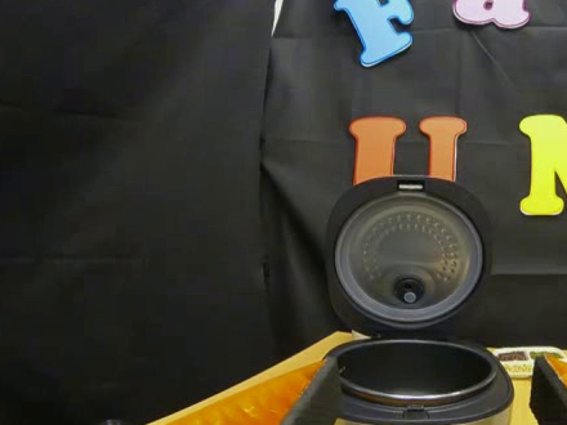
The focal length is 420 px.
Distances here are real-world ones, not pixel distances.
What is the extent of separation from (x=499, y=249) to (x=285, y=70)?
2.865 feet

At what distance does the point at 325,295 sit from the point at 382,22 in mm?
935

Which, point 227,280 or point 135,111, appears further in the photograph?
point 227,280

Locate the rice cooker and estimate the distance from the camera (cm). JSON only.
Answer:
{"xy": [418, 410], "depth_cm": 33.2}

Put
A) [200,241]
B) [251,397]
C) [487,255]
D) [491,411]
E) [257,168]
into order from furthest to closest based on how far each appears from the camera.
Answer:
[257,168], [200,241], [487,255], [491,411], [251,397]

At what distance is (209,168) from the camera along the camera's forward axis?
3.619 ft

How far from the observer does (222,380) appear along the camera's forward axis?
1091 mm

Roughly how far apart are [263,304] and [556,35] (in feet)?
4.03

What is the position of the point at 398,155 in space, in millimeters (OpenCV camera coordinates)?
(307, -176, 1061)

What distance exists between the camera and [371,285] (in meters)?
0.55

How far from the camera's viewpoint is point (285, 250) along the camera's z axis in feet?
3.95

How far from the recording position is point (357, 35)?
1146mm

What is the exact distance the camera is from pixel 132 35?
0.91m

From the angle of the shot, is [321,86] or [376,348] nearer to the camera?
[376,348]

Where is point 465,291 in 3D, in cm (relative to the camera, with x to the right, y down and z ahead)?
(23.4, 12.4, 49.5)

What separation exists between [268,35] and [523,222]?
3.278ft

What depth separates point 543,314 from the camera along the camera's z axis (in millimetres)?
848

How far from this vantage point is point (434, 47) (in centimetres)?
102.8
